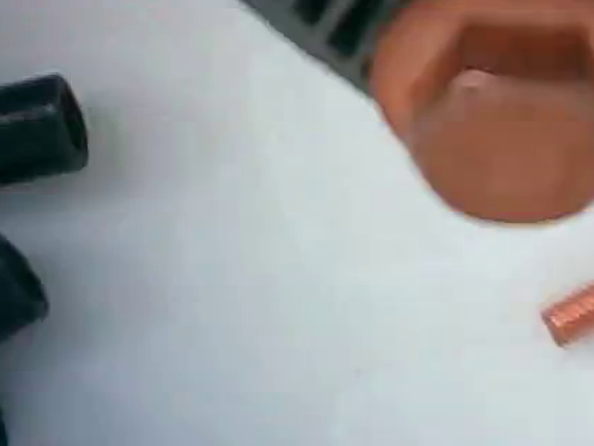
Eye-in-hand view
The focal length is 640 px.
> What distance is there between pixel (x=313, y=299) and the copper bolt located at (x=521, y=103)?
[1] 0.8 inches
[2] 7.7 inches
[3] 3.6 inches
[4] 1.7 inches
[2] 7.7 inches
> Note to self: check how much farther pixel (x=313, y=299) is from the camera than the copper bolt located at (x=521, y=103).
[1] 15.8 inches
[2] 7.5 inches
[3] 3.6 inches
[2] 7.5 inches
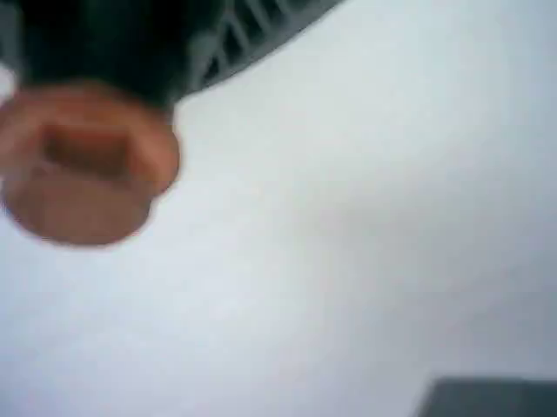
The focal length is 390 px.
> What distance is there between pixel (x=190, y=314) and pixel (x=30, y=386)?
[1] 6.6 inches
[2] 12.0 inches
[3] 21.8 inches
[4] 3.6 inches
[4] 3.6 inches
